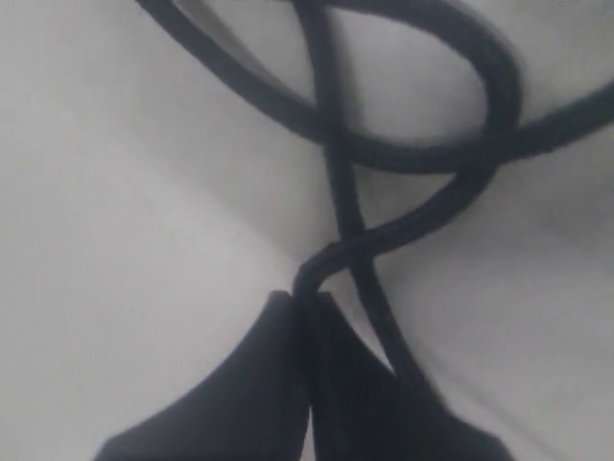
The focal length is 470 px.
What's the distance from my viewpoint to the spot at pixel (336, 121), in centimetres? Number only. 11.9
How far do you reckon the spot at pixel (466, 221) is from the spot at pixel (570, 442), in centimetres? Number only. 7.1
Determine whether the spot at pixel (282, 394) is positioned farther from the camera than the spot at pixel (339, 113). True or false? False
